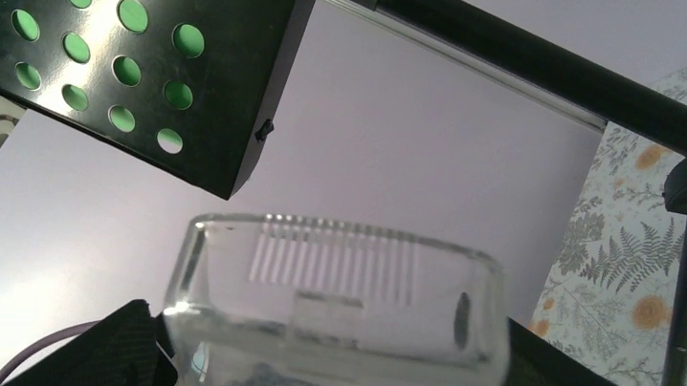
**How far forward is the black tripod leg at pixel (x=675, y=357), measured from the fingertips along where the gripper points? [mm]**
142

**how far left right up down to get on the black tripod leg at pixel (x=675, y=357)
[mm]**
right by 259 / down by 165

